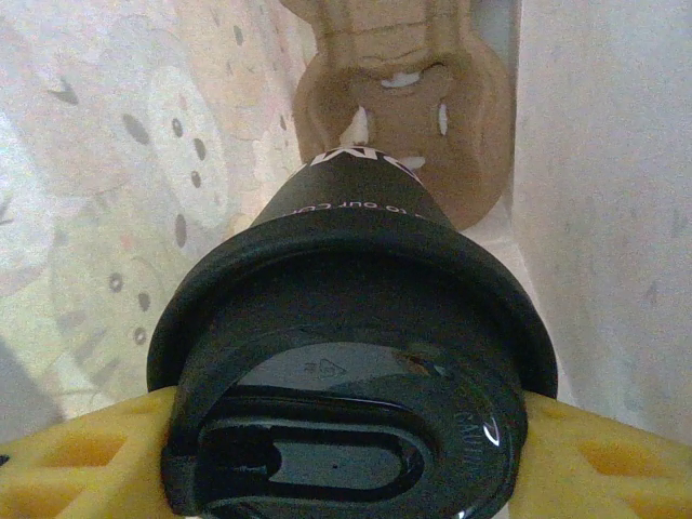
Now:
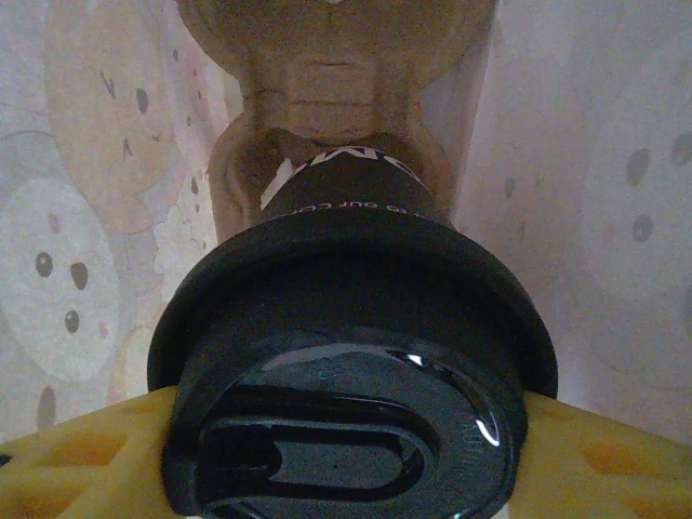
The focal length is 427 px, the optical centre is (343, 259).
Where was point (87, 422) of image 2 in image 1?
on the gripper
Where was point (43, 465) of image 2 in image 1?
on the gripper
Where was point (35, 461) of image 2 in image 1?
on the gripper
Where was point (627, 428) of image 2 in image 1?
on the gripper
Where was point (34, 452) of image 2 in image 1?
on the gripper
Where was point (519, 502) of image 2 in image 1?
on the gripper
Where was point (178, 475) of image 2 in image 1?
on the gripper
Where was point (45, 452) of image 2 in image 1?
on the gripper
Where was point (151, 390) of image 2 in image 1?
on the gripper
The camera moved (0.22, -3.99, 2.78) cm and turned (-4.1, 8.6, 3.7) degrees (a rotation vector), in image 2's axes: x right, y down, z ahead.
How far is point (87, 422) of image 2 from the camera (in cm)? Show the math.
In image 1: it moves with the camera, so can't triangulate
Depth by eye ≈ 7.5 cm
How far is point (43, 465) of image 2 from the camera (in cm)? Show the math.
In image 1: it moves with the camera, so can't triangulate
Depth by eye ≈ 6.6 cm
